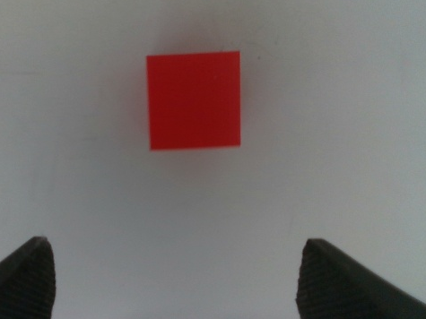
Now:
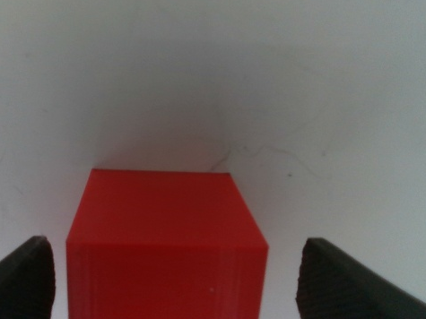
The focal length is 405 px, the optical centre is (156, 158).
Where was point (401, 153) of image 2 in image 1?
[326, 44]
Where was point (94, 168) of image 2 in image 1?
[153, 67]
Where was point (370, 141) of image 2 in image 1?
[307, 38]
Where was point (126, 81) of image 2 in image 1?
[169, 15]
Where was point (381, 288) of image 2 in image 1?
on the gripper
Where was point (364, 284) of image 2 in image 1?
on the gripper
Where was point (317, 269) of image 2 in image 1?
on the gripper
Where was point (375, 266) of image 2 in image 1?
[325, 118]
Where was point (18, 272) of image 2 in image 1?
on the gripper
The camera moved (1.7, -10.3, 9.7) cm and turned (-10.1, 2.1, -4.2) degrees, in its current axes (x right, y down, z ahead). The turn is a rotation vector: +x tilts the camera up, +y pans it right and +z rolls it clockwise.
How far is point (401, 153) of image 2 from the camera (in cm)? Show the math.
In image 1: (326, 44)
Lens distortion: small
With the camera's turn undone = (326, 44) rotated by (10.1, -2.1, 4.2) degrees = (330, -22)
Disparity in y = -22 - 153 = -175 px
Pixels from centre = -22 - 158 = -180 px
Depth = (focal length * move down - pixels from centre * move ahead) / disparity = (405 * (-10.3) - (-180) * 9.7) / (-175) = (-4171.5 - (-1746)) / (-175) = -2425.5 / (-175) = 13.9 cm
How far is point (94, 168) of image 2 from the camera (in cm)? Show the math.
In image 1: (153, 67)
Lens distortion: small
With the camera's turn undone = (153, 67) rotated by (10.1, -2.1, 4.2) degrees = (147, -13)
Disparity in y = -13 - 168 = -181 px
Pixels from centre = -13 - 158 = -171 px
Depth = (focal length * move down - pixels from centre * move ahead) / disparity = (405 * (-10.3) - (-171) * 9.7) / (-181) = (-4171.5 - (-1658.7)) / (-181) = -2512.8 / (-181) = 13.9 cm
